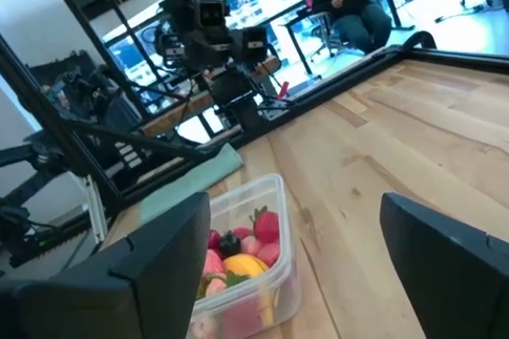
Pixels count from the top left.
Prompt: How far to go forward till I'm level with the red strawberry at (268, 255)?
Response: Roughly 18.6 cm.

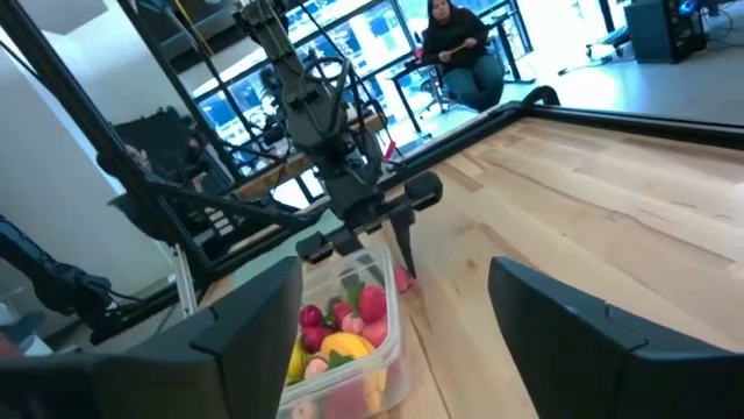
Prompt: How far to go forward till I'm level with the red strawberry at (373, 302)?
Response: Roughly 21.1 cm.

